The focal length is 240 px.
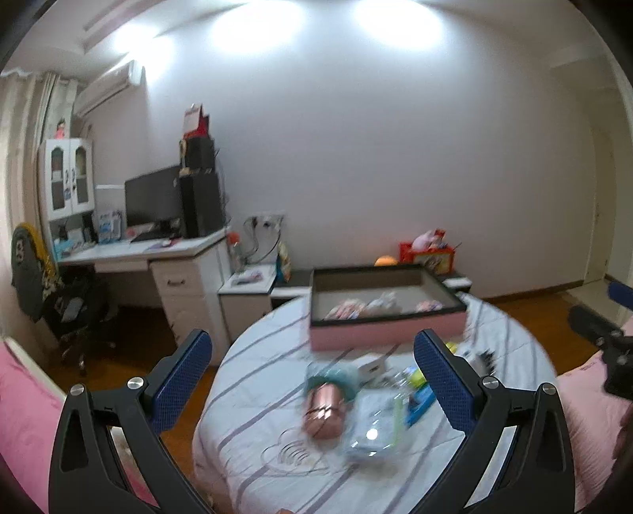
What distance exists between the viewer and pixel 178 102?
129.3cm

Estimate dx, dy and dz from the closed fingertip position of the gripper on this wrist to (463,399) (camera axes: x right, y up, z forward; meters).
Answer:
(0.051, -0.011, -0.072)

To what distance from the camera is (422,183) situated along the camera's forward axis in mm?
1410

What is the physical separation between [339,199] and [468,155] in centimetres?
100.0

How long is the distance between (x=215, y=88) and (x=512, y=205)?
7.739 ft

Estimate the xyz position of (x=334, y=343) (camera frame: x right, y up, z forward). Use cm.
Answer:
(3.9, -13.3, 37.1)

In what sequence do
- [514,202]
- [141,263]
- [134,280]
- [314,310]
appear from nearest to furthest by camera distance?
[314,310] → [141,263] → [514,202] → [134,280]

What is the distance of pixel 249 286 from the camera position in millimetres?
1302

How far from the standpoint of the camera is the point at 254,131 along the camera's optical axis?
136.0 cm

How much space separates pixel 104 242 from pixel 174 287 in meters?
1.220

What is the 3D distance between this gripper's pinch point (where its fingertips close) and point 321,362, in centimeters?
24.7

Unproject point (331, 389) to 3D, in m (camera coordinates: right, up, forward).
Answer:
(0.024, -0.148, 0.250)

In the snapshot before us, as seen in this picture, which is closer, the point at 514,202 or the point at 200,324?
the point at 200,324

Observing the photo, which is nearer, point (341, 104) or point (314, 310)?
point (314, 310)

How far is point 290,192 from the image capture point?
1.469 metres

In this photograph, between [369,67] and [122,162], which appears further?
[122,162]

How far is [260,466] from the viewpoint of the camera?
0.178 meters

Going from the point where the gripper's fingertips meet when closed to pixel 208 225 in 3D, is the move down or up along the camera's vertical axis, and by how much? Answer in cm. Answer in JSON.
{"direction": "up", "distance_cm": 23.3}

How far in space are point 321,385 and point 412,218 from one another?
4.758ft

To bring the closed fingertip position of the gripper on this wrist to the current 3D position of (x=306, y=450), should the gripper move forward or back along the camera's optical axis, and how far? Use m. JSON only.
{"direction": "forward", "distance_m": 0.068}

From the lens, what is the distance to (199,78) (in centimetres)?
123.8

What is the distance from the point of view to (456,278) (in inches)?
50.40

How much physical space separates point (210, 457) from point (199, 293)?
101.1 centimetres

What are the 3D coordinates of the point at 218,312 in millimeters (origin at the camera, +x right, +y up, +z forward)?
(-506, -288, 1266)

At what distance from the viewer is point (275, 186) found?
1.463 m

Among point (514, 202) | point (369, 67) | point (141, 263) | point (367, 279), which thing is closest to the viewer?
point (367, 279)

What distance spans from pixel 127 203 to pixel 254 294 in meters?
1.194
